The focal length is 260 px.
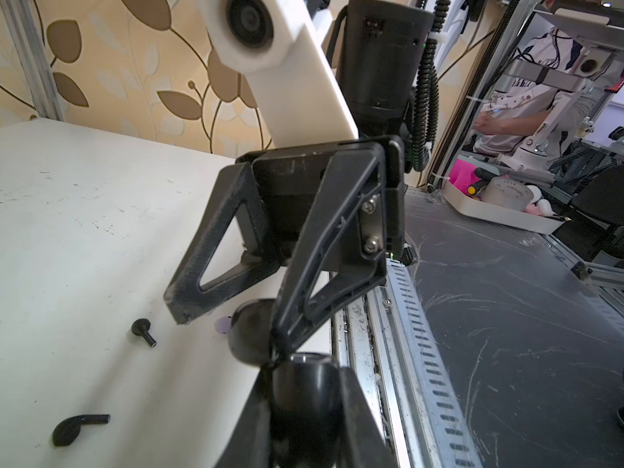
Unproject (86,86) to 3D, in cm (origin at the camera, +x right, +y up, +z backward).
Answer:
(-56.7, 34.7, -64.3)

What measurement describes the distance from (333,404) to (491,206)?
696mm

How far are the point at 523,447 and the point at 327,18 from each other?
0.37 m

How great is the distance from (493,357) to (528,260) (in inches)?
12.40

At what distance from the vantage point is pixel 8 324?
0.802 ft

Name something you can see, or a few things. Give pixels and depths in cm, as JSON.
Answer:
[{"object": "round black charging case", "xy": [305, 393], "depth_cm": 6.8}]

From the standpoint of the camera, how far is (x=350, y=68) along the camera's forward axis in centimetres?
17.5

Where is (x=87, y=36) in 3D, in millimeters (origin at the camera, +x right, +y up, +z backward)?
(-517, 424, -589)

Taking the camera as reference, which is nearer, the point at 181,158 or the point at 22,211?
the point at 22,211

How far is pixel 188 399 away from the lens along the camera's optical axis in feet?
0.75

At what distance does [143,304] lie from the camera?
29.0 centimetres

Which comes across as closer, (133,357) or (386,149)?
(386,149)

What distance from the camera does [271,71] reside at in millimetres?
123

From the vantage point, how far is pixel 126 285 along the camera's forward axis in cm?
30.5

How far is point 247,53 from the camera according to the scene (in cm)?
10.6

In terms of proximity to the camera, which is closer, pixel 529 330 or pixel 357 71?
pixel 357 71

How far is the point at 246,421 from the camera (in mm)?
64

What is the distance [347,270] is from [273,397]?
0.07 m
